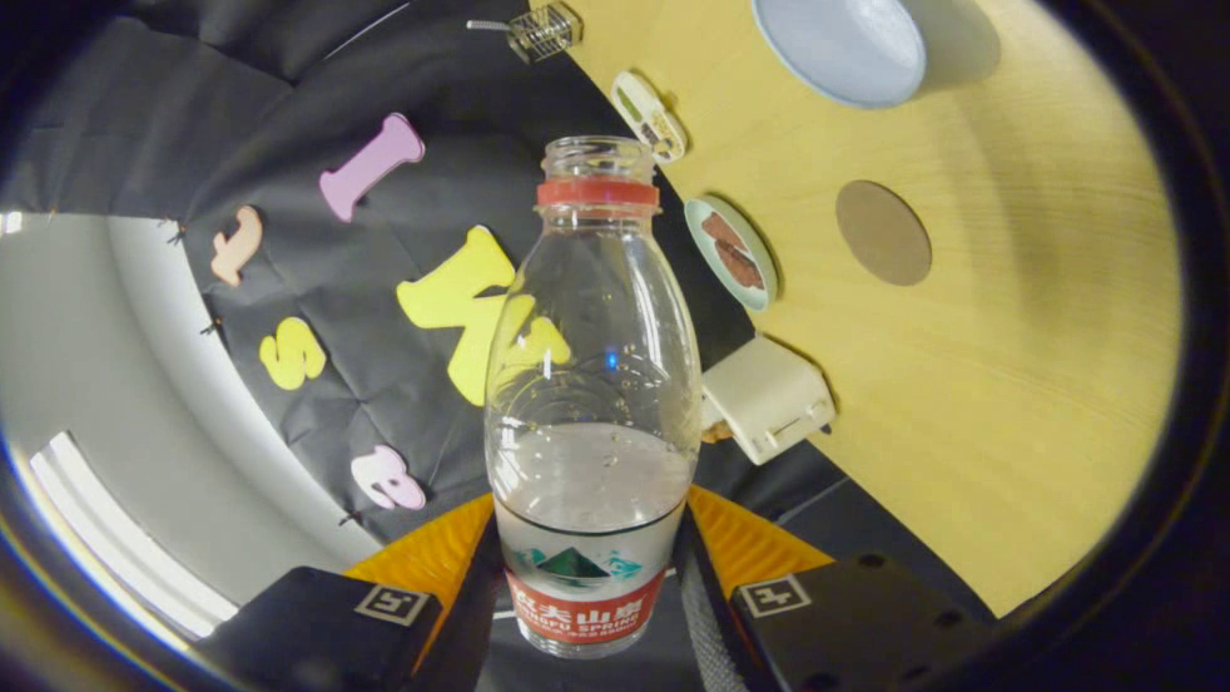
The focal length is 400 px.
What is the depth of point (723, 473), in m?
0.803
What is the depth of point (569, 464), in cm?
9.0
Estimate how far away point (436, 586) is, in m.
0.072
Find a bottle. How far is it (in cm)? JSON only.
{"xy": [590, 419], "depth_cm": 8.9}
